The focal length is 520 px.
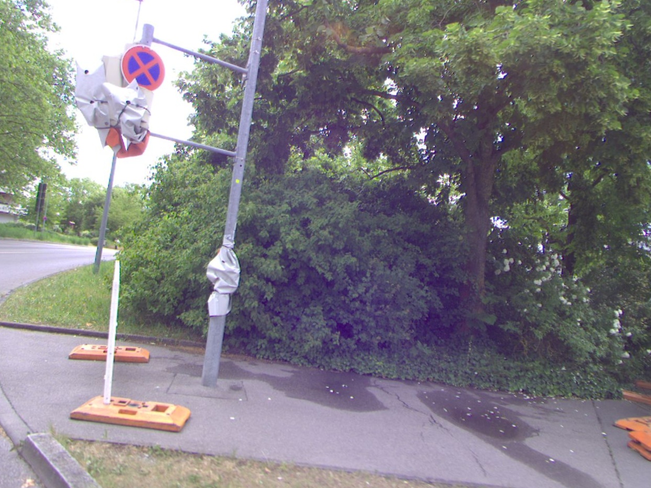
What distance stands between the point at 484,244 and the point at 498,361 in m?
2.10

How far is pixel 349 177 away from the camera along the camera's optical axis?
11840 mm

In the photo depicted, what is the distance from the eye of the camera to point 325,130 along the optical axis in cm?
1102

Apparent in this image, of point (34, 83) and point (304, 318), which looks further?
point (34, 83)

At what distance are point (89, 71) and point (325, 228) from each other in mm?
3807

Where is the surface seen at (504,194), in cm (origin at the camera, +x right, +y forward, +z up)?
(420, 1234, 111)

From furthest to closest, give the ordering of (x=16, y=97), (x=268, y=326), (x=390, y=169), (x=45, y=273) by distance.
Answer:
1. (x=16, y=97)
2. (x=45, y=273)
3. (x=390, y=169)
4. (x=268, y=326)

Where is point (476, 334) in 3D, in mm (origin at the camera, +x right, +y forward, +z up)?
(2699, 9338, -1558)

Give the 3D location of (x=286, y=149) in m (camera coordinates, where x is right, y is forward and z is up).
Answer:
(-0.74, 9.61, 1.70)

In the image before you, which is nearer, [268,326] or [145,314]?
[268,326]

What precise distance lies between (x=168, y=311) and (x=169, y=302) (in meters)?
0.16

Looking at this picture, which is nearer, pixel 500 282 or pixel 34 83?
pixel 500 282

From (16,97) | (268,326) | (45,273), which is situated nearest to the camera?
(268,326)

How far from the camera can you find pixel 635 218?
11.3 meters

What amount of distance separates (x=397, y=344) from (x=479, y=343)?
66.2 inches

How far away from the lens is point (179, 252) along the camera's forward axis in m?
7.85

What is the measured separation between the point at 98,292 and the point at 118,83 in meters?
7.53

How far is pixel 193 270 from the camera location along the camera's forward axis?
7.41 meters

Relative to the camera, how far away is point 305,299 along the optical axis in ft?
27.0

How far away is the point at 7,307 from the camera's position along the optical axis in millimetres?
7810

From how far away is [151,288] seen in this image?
779 centimetres

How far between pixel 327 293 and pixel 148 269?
3091 mm

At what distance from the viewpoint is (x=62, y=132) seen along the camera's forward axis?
32.6 m
